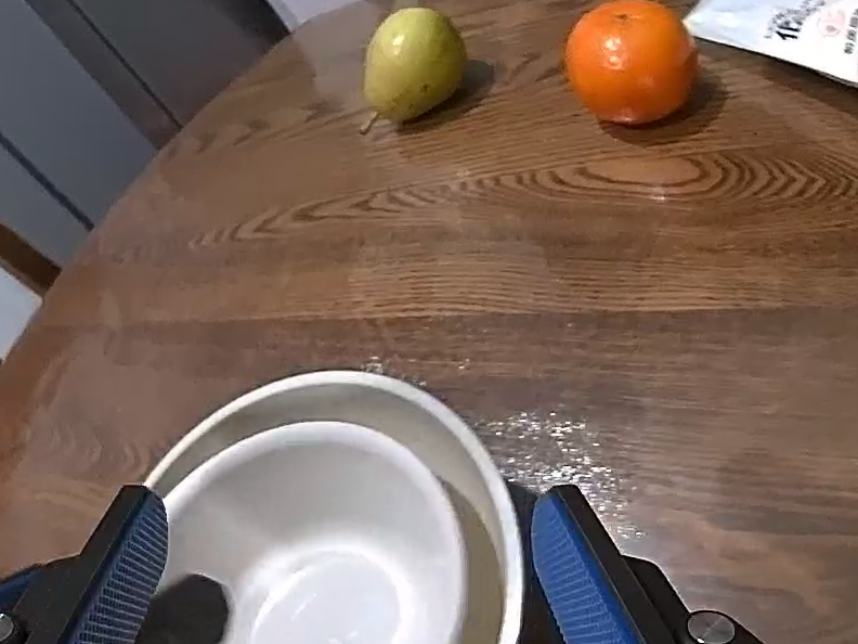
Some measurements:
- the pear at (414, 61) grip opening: 5 cm
